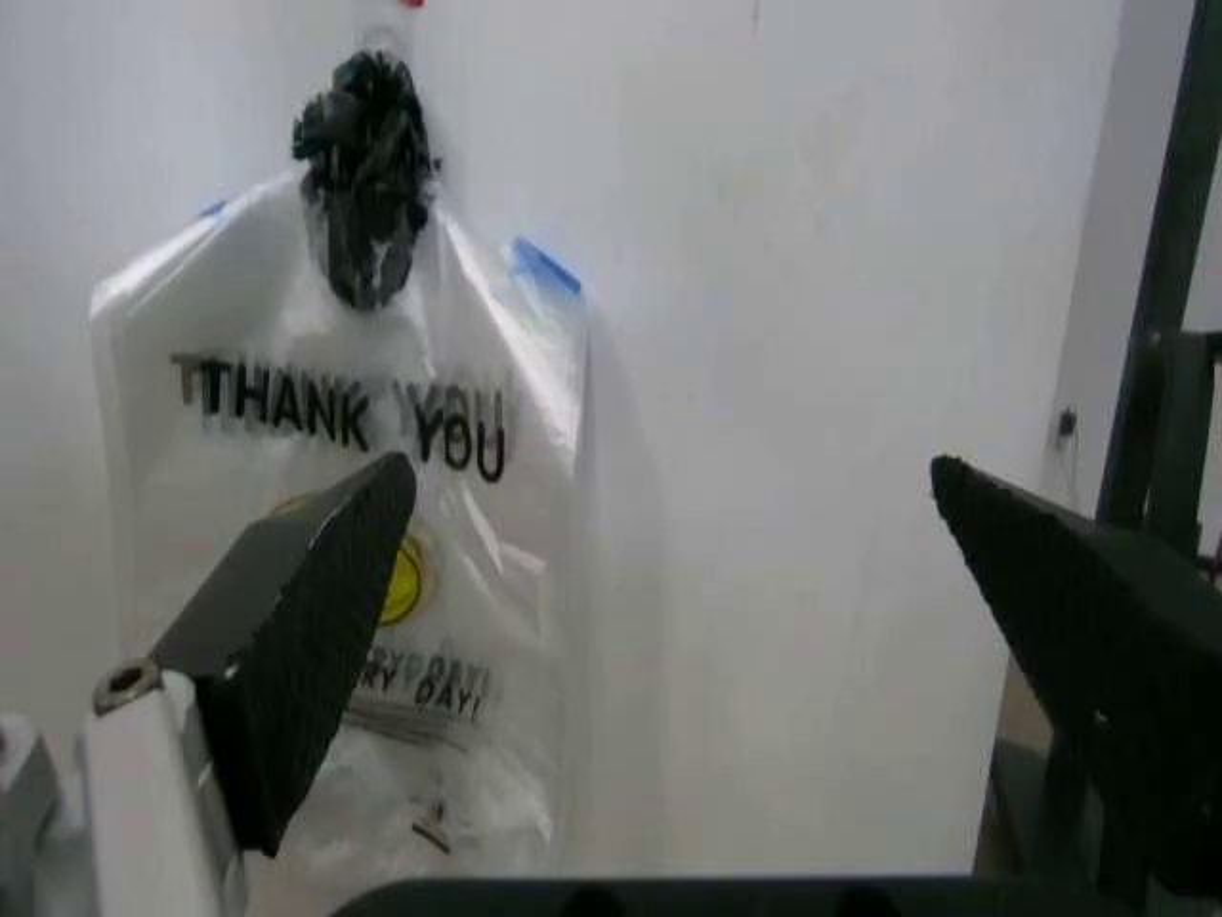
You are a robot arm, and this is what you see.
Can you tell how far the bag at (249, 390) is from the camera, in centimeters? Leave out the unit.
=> 44.3
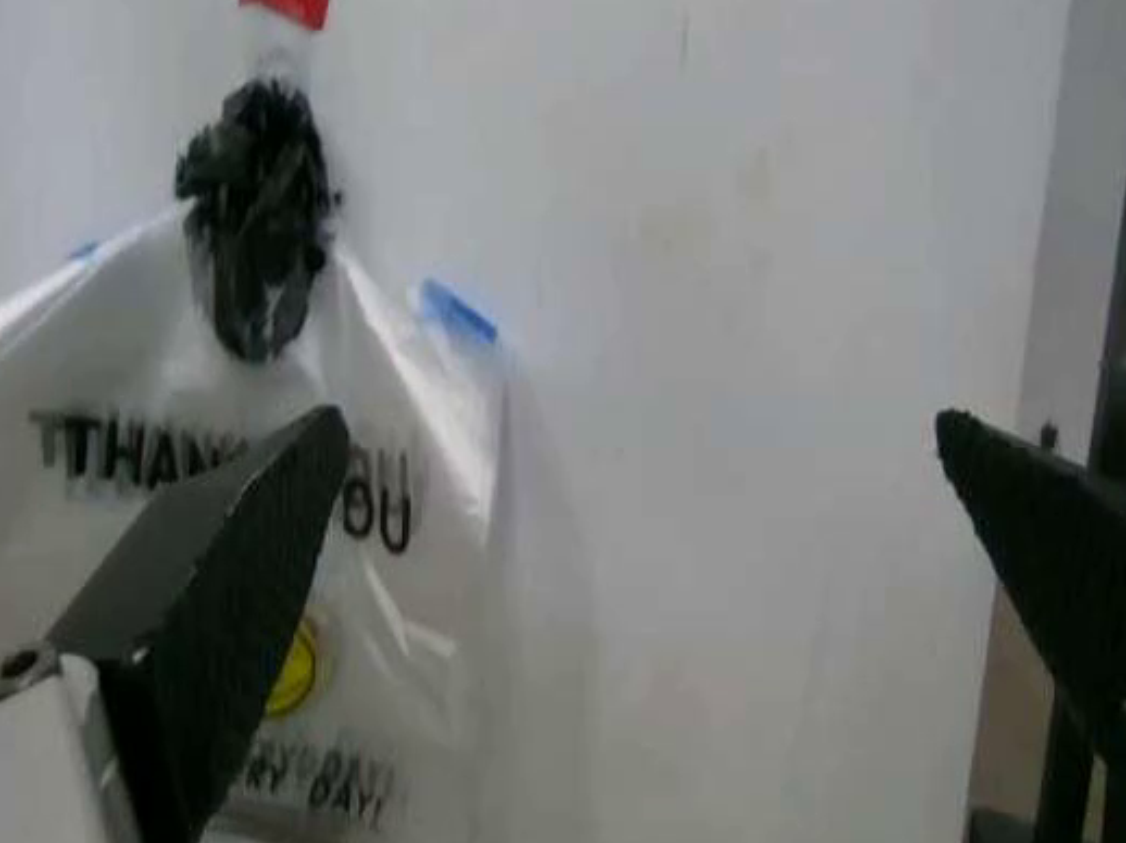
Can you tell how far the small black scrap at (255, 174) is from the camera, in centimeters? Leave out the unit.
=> 42.0
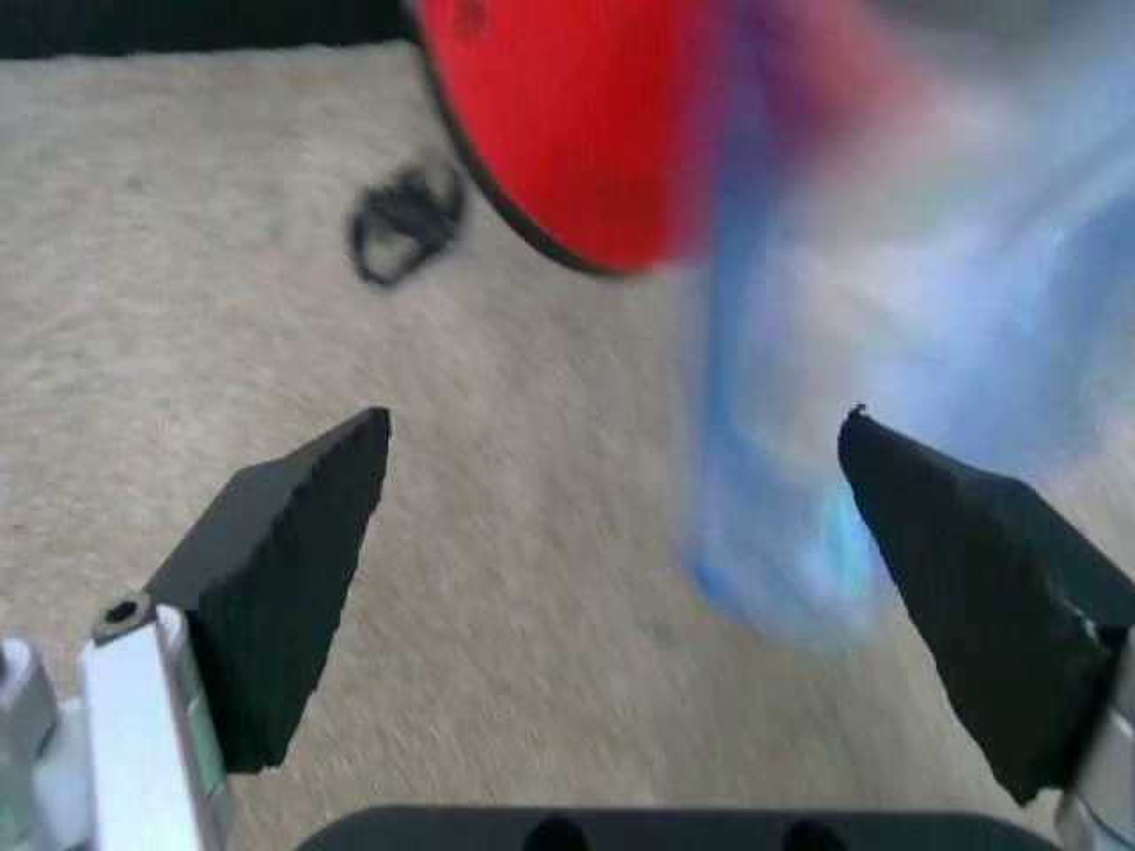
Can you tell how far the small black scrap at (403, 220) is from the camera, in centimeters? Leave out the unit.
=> 41.5
